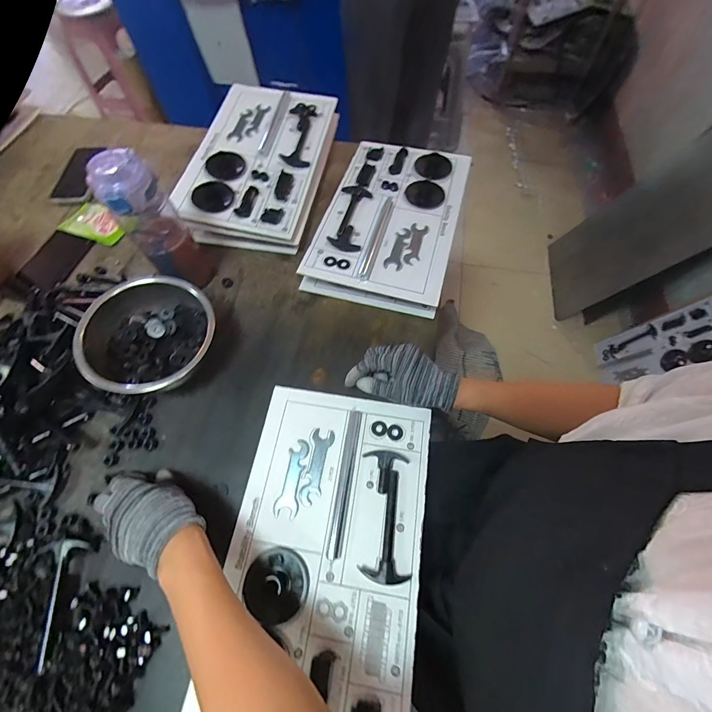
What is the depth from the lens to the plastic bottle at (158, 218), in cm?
49.2
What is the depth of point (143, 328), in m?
0.448
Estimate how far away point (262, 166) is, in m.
0.635
